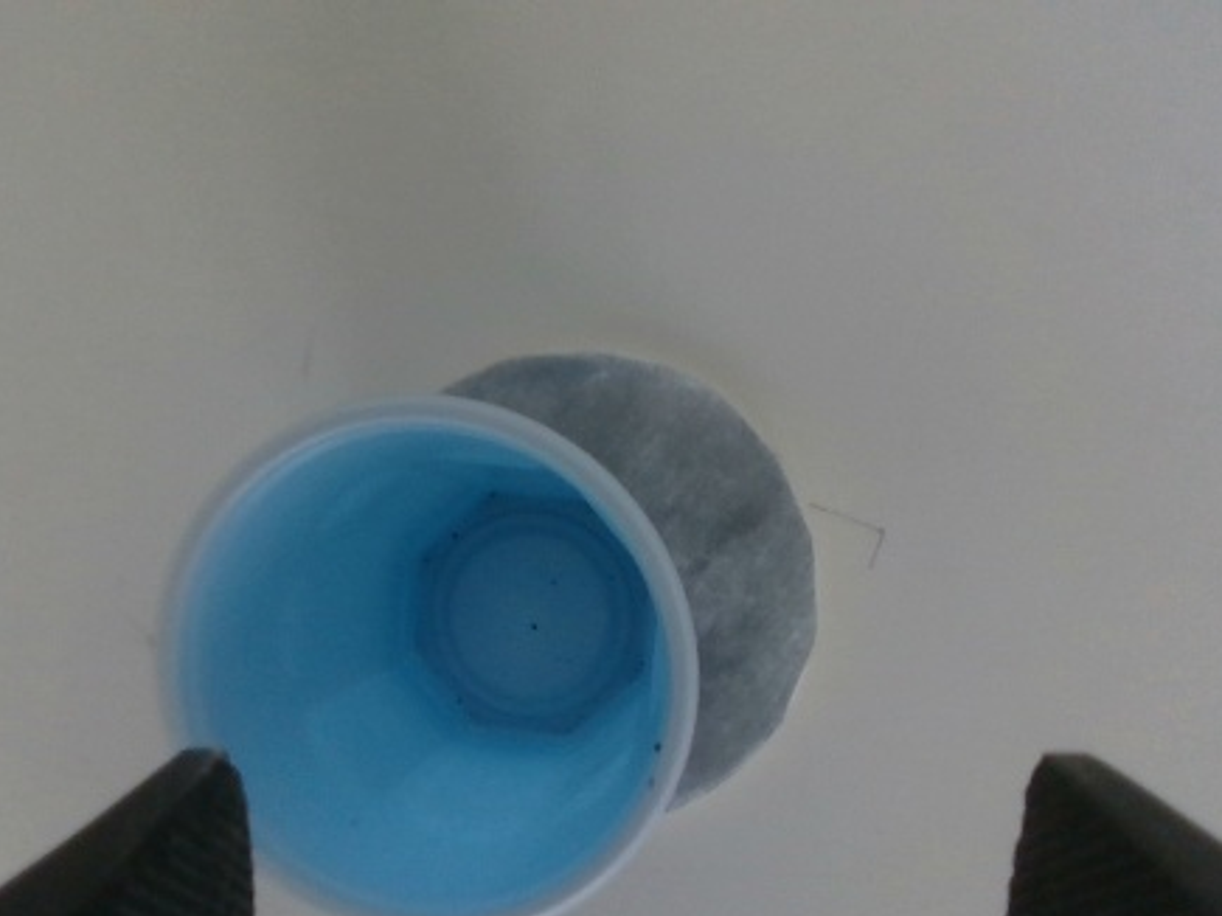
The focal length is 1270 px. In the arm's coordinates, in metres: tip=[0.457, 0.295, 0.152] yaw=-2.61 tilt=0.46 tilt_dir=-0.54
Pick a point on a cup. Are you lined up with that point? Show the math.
Cup: pixel (428, 667)
Where the gripper would land: (751, 697)
Gap right in the picture ≈ -0.059 m
Gap up in the picture ≈ 0.006 m
Picture right, in the arm's axes = (cos(yaw), sin(yaw)) = (cos(-2.61), sin(-2.61)) = (-0.862, -0.507)
Picture up, in the arm's axes = (-sin(yaw), cos(yaw)) = (0.507, -0.862)
Move = gap right × picture right + gap up × picture up = -0.059 × (-0.862, -0.507) + 0.006 × (0.507, -0.862) = (0.054, 0.025) m
Target = tip + move = (0.457, 0.295) + (0.054, 0.025) = (0.511, 0.320) m
Distance to move = √(0.054² + 0.025²) = 0.060 m
Lined up (within 0.02 m)? 0.060 ≥ 0.02, so no
